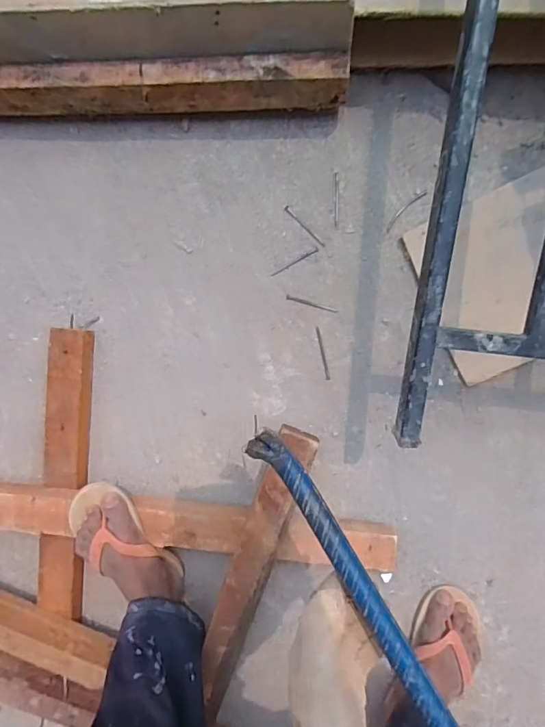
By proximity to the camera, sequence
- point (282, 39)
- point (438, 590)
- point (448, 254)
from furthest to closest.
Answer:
point (438, 590) > point (282, 39) > point (448, 254)

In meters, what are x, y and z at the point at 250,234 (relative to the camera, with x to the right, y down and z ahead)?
(-0.031, -0.186, 0.680)

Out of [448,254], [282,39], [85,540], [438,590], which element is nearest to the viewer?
[448,254]

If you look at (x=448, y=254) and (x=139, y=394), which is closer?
(x=448, y=254)

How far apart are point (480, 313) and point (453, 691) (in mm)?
539

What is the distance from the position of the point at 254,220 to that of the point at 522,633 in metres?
0.720

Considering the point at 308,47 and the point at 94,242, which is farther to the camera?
the point at 94,242

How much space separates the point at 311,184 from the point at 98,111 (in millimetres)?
309

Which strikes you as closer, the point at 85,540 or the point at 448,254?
the point at 448,254

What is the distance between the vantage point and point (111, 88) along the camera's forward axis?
1.964ft

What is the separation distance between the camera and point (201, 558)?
745 millimetres

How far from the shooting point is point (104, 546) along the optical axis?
62.3cm

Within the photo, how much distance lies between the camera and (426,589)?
701mm

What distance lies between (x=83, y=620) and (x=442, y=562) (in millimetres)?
559

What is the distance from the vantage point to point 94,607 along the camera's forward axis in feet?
2.453

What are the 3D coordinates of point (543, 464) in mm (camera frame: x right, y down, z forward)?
(388, 145, 675)

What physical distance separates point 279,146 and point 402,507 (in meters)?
0.550

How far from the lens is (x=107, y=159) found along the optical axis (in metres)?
0.683

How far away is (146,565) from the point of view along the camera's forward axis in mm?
638

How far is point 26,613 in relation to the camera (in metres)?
0.680

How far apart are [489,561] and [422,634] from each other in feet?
0.472

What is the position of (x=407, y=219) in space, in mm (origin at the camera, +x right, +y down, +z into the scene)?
(188, -201, 656)

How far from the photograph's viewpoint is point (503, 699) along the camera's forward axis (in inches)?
27.55
